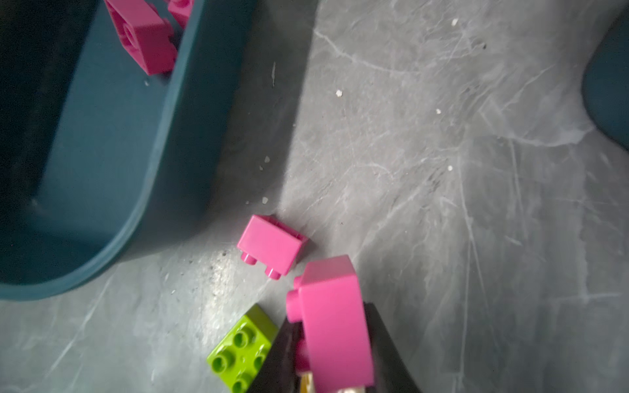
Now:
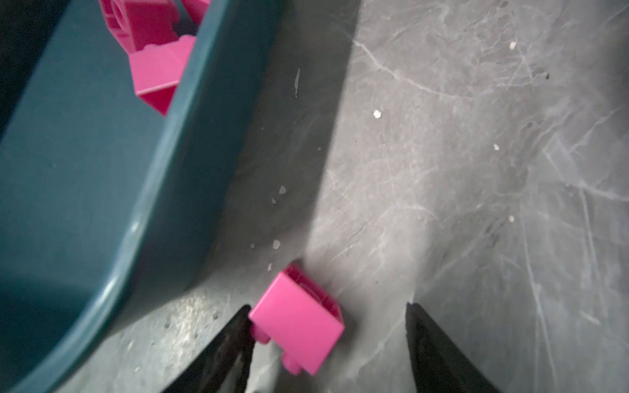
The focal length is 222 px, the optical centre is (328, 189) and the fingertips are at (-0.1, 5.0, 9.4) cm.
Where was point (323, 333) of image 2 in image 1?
[288, 248]
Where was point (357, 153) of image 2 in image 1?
[324, 125]
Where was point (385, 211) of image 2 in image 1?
[347, 169]
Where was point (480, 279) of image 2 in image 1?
[424, 216]
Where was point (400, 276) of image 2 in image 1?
[360, 218]
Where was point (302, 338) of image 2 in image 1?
[279, 253]
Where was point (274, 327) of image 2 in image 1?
[255, 251]
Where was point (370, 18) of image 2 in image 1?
[331, 12]
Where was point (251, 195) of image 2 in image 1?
[243, 165]
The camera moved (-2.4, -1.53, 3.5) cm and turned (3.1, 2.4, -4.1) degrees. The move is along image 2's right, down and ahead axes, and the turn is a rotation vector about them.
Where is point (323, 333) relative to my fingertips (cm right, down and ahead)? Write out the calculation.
Same point in image 1: (288, 248)
Lens distortion: small
Without the rotation = (288, 248) rotated by (-3.1, -2.4, 4.1) degrees = (273, 258)
Shift in y = 258 - 333 = -75 px
Pixels from centre = 258 - 189 = 69 px
Depth = (focal length * move down - pixels from centre * move ahead) / shift = (222 * (-1.53) - 69 * 3.5) / (-75) = (-339.66 - 241.5) / (-75) = -581.16 / (-75) = 7.7 cm
Right of the camera: about -0.2 cm
Down from the camera: about 4.8 cm
From the fingertips = (right, down, depth) - fingertips = (-0.2, 4.8, 7.7) - (-0.1, 5.0, 9.4) = (-0.1, -0.2, -1.7) cm
If I closed now, would that point be between the fingertips? maybe
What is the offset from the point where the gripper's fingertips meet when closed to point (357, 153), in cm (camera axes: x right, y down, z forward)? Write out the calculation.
Same point in image 1: (324, 125)
Lens distortion: small
Without the rotation = (324, 125) rotated by (-3.1, -2.4, 4.1) degrees = (319, 137)
Shift in x = 319 - 357 = -38 px
Pixels from centre = 319 - 328 = -9 px
Depth = (focal length * move right - pixels from centre * move ahead) / shift = (222 * (-2.4) - (-9) * 3.5) / (-38) = (-532.8 - (-31.5)) / (-38) = -501.3 / (-38) = 13.2 cm
Right of the camera: about 1.8 cm
Down from the camera: about -2.0 cm
From the fingertips = (right, down, depth) - fingertips = (1.8, -2.0, 13.2) - (-0.1, 5.0, 9.4) = (1.9, -7.0, 3.8) cm
If I closed now, would that point be between the fingertips? no
